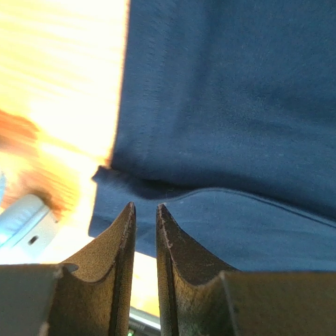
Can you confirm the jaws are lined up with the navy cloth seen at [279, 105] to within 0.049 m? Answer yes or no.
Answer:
No
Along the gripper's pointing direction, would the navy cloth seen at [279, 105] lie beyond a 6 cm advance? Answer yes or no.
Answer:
No
